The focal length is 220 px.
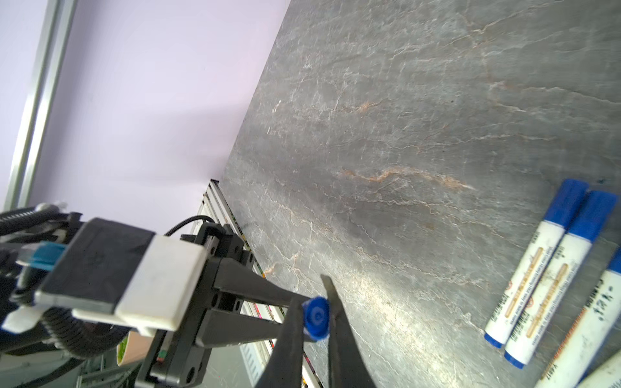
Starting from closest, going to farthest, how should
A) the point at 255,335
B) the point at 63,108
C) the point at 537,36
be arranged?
1. the point at 255,335
2. the point at 537,36
3. the point at 63,108

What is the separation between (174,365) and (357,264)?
21.2 cm

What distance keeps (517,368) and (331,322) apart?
0.684ft

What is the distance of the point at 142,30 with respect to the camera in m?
0.490

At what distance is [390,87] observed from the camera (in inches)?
12.23

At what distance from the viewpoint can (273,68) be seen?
22.61 inches

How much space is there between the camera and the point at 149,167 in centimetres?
61.3

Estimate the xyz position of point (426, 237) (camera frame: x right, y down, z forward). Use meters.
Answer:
(0.122, 0.052, 0.239)

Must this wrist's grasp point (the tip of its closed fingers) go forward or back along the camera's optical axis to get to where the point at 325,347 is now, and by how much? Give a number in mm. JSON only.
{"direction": "back", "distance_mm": 28}

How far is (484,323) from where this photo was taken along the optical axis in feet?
0.633

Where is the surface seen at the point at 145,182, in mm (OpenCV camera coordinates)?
(-486, -13, 626)

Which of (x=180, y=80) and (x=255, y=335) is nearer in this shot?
(x=255, y=335)

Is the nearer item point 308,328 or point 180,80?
point 308,328

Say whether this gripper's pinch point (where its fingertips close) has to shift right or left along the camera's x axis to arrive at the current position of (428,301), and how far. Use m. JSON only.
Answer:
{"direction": "right", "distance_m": 0.119}

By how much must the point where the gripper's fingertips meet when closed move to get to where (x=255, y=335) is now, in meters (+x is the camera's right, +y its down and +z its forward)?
(-0.039, 0.044, 0.053)

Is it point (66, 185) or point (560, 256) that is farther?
point (66, 185)

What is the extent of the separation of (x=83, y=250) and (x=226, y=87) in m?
0.628

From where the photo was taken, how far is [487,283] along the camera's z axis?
0.196 m

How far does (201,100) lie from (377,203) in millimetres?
562

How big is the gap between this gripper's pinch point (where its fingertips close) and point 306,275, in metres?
0.269

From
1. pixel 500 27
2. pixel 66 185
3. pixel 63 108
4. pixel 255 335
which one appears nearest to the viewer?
pixel 255 335

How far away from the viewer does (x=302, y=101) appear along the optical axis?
0.454 metres

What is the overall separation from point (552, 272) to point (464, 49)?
0.740ft

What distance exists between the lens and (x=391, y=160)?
0.938 ft

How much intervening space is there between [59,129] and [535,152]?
0.835 metres

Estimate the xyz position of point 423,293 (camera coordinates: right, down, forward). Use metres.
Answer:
(0.114, 0.105, 0.229)

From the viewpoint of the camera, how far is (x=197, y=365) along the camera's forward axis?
0.147m
